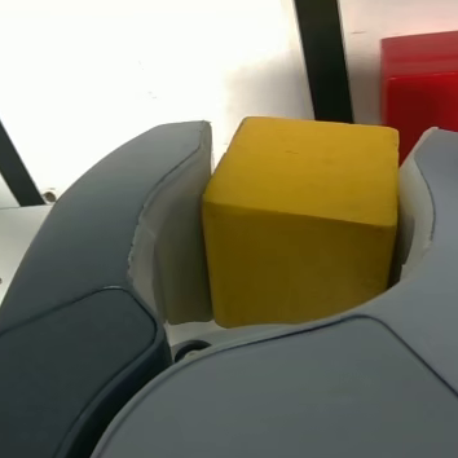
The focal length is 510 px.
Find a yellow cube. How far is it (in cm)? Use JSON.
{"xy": [300, 196], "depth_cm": 10.5}
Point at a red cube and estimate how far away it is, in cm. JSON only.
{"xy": [444, 82], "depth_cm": 17.7}
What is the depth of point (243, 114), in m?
0.247
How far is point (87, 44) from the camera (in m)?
0.244
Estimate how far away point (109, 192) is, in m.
0.097
